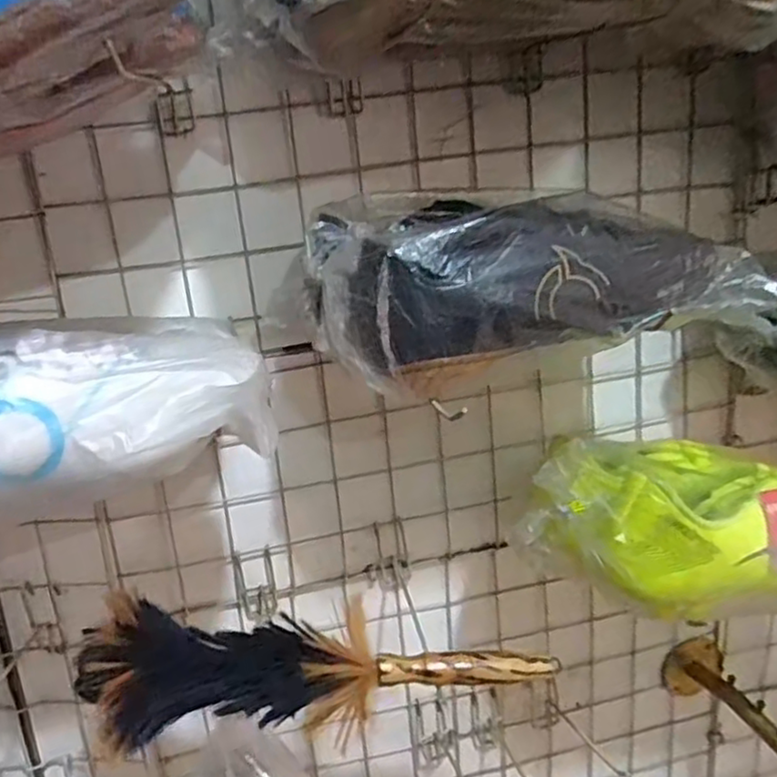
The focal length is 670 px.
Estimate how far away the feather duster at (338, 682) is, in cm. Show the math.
Edge pixels: (75, 667), (561, 667)
True span: about 32.8 cm
Span in pixels = 561 - 75 = 486 px
Depth = focal length * true span / span in pixels = 670 * 32.8 / 486 = 45.2 cm
